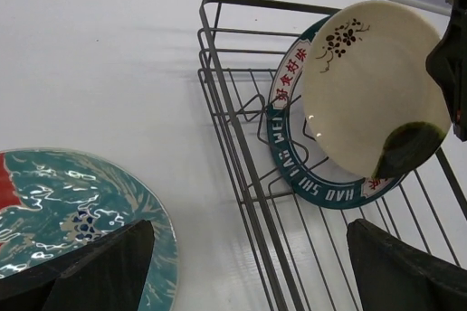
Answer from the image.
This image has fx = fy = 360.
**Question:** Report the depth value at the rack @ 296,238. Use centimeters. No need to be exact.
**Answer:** 40

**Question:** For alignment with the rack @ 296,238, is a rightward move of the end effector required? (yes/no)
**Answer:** yes

